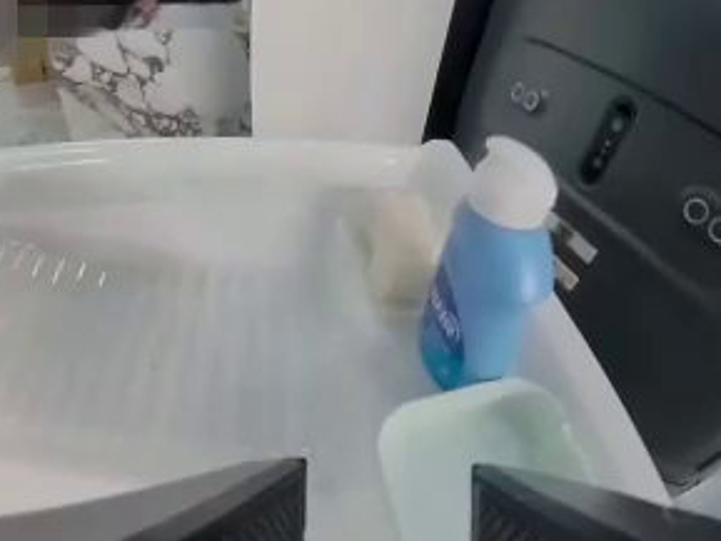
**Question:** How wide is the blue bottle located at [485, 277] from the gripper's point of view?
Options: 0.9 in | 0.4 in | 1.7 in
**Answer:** 1.7 in

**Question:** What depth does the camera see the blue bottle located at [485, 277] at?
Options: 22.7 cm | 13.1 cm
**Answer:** 13.1 cm

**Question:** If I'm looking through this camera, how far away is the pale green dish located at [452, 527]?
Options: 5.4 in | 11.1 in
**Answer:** 5.4 in

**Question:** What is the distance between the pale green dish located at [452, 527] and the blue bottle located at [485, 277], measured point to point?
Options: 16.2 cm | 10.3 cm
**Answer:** 10.3 cm

